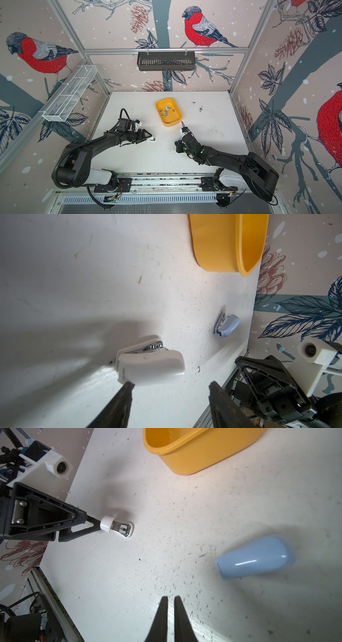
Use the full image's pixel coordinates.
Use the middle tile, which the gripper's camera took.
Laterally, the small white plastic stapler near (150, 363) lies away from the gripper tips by 16 mm left.
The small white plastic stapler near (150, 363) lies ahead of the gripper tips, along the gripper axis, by 14 mm.
